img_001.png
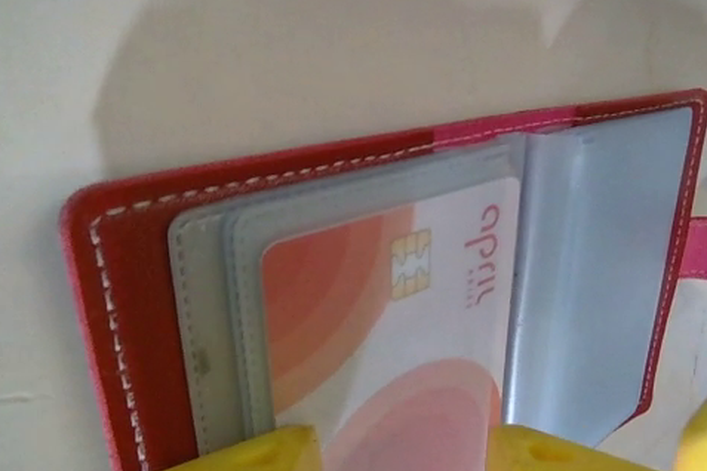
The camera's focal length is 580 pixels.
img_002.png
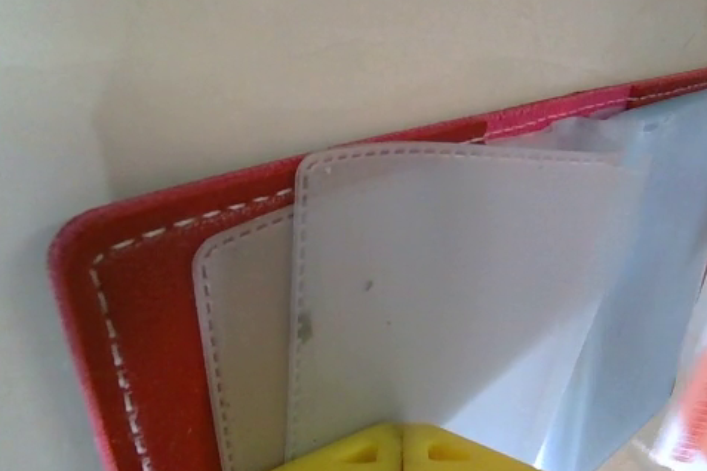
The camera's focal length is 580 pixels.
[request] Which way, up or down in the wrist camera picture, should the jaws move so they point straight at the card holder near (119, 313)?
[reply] up
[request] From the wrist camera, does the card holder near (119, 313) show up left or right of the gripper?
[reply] left
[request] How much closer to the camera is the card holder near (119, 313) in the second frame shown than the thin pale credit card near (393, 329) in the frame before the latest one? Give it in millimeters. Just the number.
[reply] 44
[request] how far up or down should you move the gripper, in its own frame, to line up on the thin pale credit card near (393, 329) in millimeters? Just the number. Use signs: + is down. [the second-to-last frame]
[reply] -15
